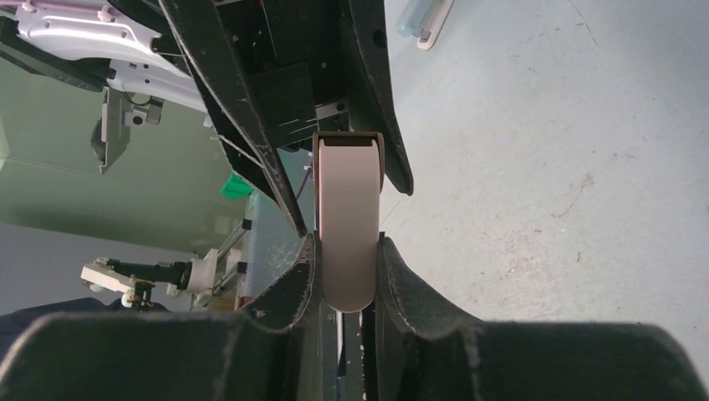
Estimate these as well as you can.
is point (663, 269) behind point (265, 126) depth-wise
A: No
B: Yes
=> B
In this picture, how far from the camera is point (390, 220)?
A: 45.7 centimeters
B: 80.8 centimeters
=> A
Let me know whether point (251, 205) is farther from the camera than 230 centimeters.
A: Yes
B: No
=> B
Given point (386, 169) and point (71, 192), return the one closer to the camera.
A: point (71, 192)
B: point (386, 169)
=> B
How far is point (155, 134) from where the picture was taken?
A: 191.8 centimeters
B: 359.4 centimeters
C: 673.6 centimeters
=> A
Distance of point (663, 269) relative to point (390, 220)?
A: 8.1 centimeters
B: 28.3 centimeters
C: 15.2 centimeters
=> B
